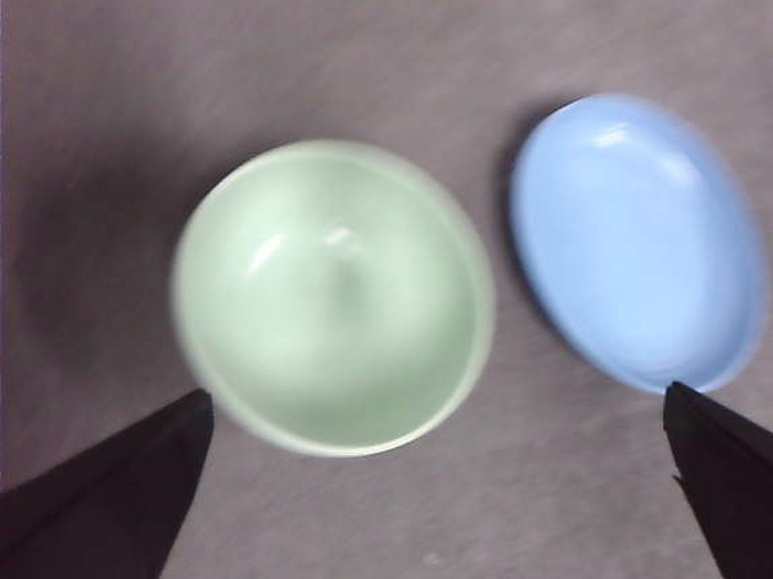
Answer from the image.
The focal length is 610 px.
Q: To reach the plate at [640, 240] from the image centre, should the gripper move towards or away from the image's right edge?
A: Towards.
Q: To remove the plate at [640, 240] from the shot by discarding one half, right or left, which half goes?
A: Right.
